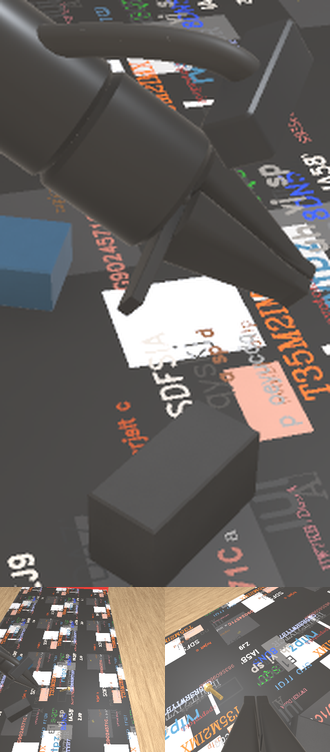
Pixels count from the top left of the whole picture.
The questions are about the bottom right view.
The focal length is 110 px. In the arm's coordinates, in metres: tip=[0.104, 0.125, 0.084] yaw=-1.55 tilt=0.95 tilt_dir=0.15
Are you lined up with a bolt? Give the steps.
Bolt: pixel (210, 689)
Where the gripper would land if it went straight down: (261, 714)
Offset right in the picture: about -0.090 m
Offset up in the picture: about 0.045 m
Picture right, in the arm's axes = (cos(yaw), sin(yaw)) = (cos(-1.55), sin(-1.55)) = (0.021, -1.000)
Picture up, in the arm's axes = (-sin(yaw), cos(yaw)) = (1.000, 0.021)
Move = offset right * picture right + offset up * picture up = -0.090 * (0.021, -1.000) + 0.045 * (1.000, 0.021) = (0.043, 0.091) m
Goal = tip + move = (0.104, 0.125) + (0.043, 0.091) = (0.147, 0.216) m
Distance to move = sqrt(0.043^2 + 0.091^2) = 0.101 m
Lined up (within 0.02 m)? 0.101 >= 0.02, so no
